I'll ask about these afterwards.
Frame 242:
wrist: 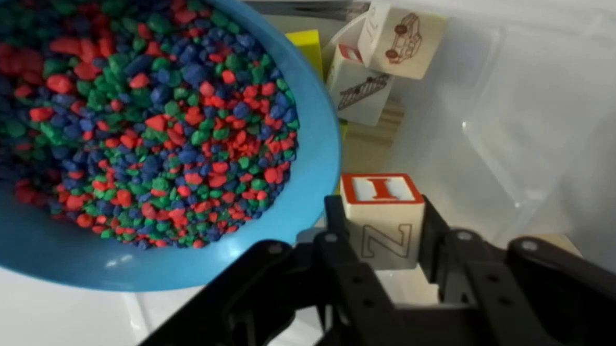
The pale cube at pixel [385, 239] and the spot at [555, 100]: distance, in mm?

194 mm

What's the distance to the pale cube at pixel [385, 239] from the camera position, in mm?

148 mm

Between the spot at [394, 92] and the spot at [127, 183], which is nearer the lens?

the spot at [127, 183]

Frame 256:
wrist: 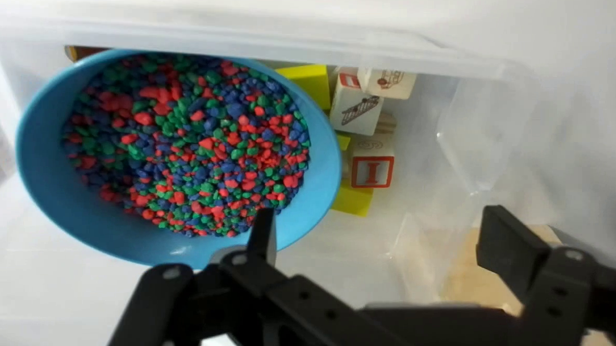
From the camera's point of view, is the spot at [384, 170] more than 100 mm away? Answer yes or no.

yes

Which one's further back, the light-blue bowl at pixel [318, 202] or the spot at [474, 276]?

the spot at [474, 276]

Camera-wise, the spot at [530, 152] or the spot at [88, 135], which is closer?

the spot at [88, 135]

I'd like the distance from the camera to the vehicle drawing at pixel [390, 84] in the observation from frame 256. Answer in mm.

235 mm

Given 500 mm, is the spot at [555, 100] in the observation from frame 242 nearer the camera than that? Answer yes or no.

yes

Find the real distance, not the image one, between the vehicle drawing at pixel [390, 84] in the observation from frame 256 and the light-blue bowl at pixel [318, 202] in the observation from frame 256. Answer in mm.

91 mm

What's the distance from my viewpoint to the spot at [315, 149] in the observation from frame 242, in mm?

187 mm

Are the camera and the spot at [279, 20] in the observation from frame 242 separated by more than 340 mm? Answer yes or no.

no

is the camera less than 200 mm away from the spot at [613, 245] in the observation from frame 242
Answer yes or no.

no

